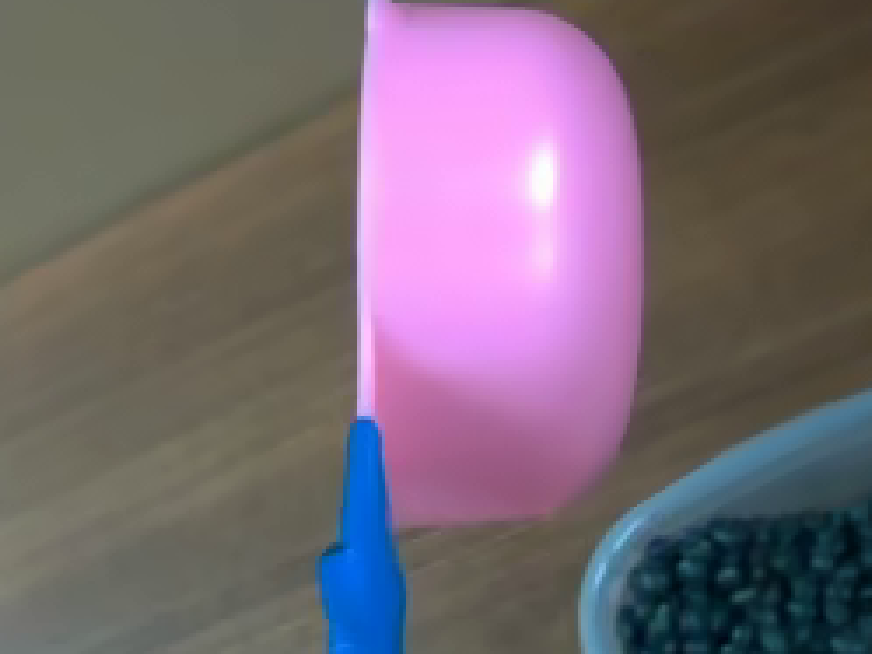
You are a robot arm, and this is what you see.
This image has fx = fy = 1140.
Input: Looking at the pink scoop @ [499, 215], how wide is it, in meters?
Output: That'd be about 0.035m.
